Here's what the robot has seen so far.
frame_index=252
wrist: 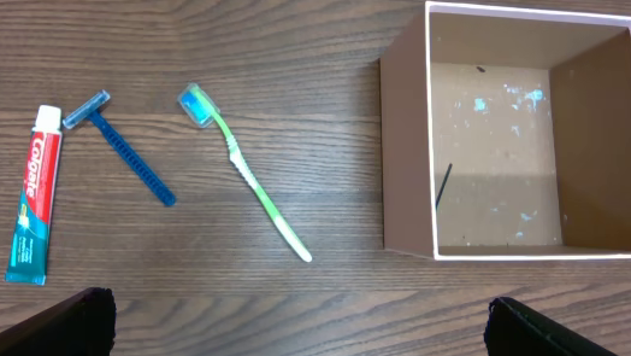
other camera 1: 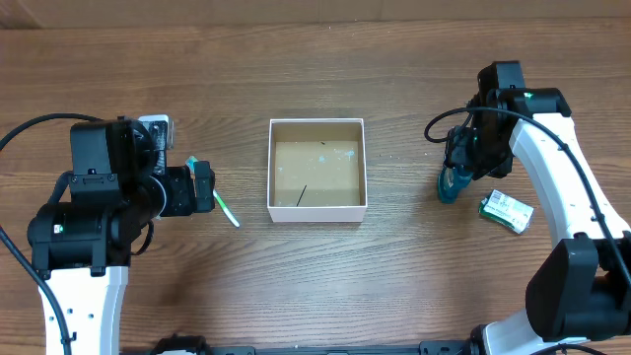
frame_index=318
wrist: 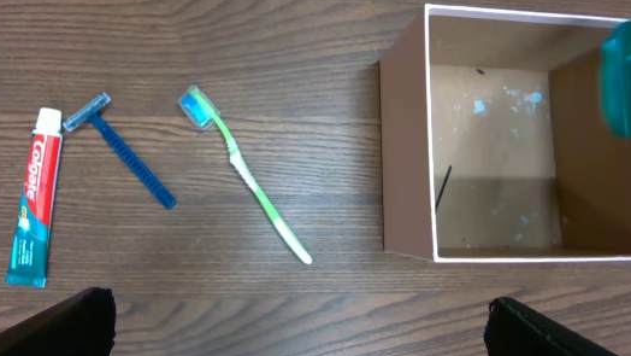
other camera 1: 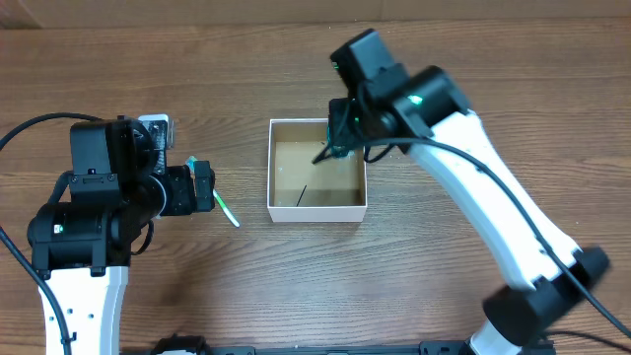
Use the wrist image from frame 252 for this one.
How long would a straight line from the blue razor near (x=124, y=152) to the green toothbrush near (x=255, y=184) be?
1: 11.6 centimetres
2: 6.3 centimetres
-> 1
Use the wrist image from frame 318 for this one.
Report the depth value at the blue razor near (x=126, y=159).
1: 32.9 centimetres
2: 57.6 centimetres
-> 1
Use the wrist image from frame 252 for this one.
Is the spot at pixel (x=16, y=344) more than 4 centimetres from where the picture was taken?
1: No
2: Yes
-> 2
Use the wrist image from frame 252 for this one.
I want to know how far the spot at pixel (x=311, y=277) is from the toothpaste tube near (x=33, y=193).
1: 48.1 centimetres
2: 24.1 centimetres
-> 2
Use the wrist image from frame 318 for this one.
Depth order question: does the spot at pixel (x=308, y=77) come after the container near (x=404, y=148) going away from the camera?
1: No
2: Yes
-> 2
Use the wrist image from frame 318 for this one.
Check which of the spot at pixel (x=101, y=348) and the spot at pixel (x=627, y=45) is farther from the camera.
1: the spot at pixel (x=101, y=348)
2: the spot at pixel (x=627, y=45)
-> 2
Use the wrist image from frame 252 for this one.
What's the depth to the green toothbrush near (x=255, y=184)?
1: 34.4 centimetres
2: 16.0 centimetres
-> 1
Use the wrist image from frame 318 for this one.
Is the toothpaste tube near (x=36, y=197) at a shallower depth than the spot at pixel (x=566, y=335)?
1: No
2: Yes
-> 1
